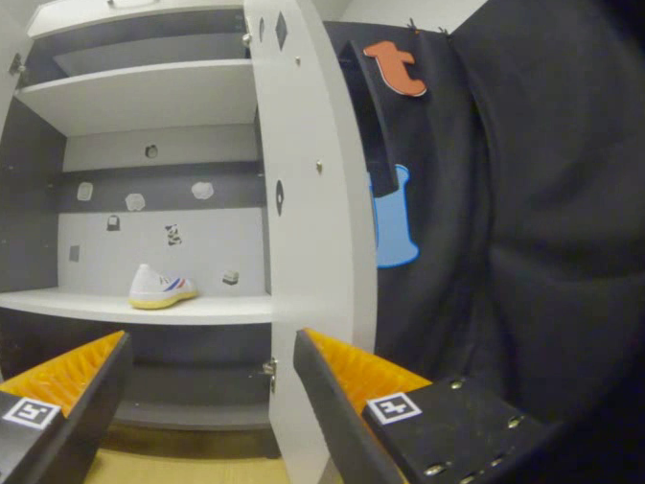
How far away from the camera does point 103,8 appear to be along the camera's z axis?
33.2cm

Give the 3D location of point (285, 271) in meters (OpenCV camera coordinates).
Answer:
(-0.039, 0.036, 0.324)

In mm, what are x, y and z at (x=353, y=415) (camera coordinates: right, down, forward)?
(15, 62, 84)

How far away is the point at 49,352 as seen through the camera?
418 mm

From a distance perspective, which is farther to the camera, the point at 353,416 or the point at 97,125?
the point at 97,125

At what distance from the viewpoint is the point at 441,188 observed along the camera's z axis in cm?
90.2

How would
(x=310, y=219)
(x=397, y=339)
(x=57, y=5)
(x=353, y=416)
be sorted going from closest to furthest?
(x=353, y=416) < (x=310, y=219) < (x=57, y=5) < (x=397, y=339)

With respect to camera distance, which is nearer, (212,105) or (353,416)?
(353,416)

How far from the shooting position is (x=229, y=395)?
43.8cm

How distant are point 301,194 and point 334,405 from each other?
0.194m

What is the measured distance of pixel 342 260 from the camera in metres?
0.178

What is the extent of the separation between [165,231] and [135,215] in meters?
0.086

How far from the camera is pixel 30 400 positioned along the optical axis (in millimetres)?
48

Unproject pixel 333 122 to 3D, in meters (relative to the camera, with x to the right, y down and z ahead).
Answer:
(0.010, -0.078, 0.170)

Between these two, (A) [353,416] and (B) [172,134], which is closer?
(A) [353,416]

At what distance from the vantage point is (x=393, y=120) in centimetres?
88.3

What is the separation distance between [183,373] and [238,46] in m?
0.815

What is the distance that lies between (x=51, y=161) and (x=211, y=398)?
678 millimetres

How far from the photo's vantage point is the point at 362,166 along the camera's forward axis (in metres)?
0.171

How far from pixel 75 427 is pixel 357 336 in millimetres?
141

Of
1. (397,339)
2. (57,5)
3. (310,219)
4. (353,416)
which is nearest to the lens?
(353,416)

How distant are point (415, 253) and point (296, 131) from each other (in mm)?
710

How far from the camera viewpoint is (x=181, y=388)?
44.3cm
